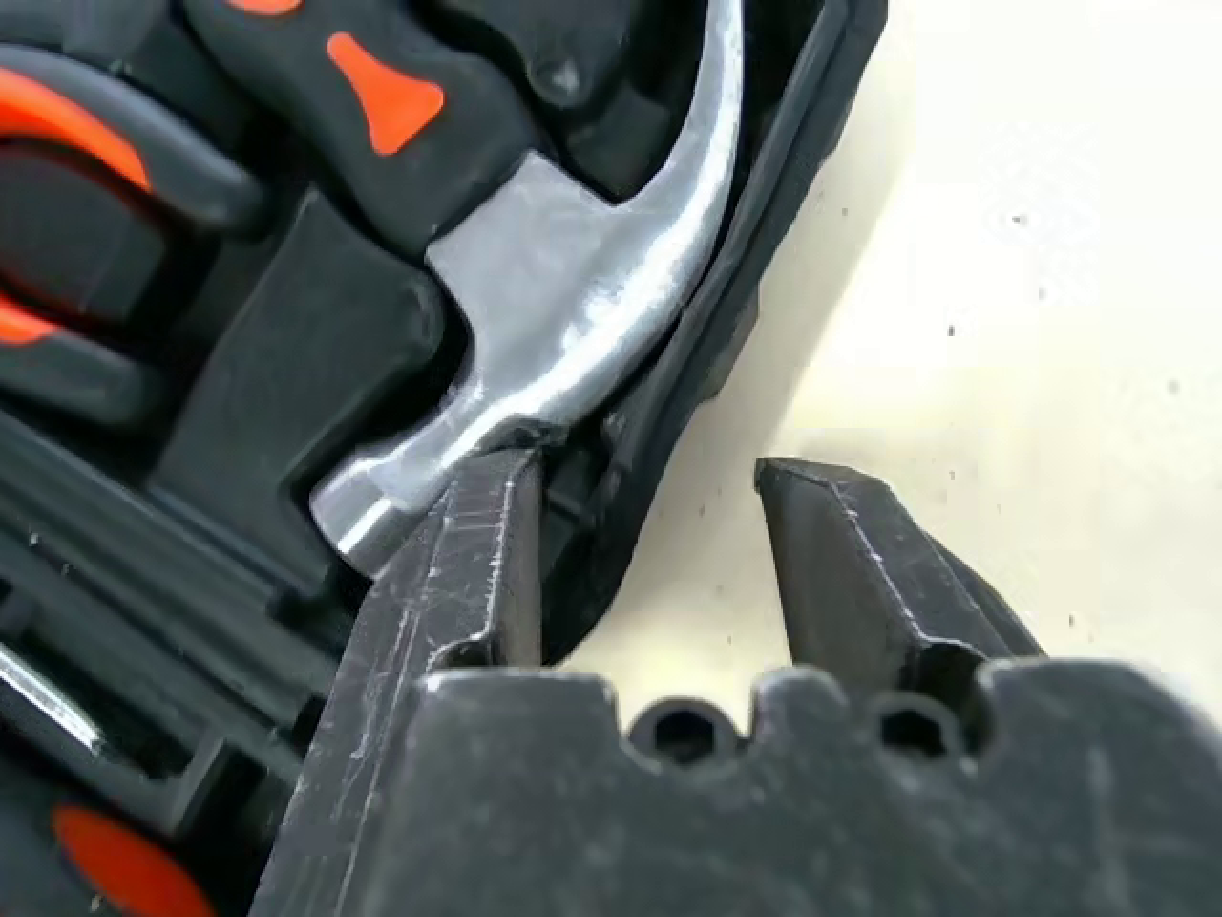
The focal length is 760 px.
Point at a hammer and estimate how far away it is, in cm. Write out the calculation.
Location: (566, 281)
Edge pixels: (477, 208), (628, 372)
Size in pixels = √((628 − 477)² + (372 − 208)²) = 223 px
Real size ≈ 3.3 cm
Depth = focal length × real size / size in pixels = 760 × 3.3 / 223 = 11.2 cm
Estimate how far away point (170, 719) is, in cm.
11.5
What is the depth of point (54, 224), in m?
0.12
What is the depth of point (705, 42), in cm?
10.6
